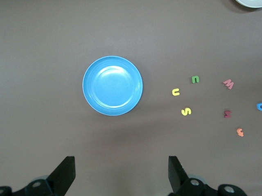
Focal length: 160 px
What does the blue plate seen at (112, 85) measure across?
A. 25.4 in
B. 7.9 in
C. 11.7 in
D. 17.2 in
B. 7.9 in

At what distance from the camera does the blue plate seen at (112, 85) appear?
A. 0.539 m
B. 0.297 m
A. 0.539 m

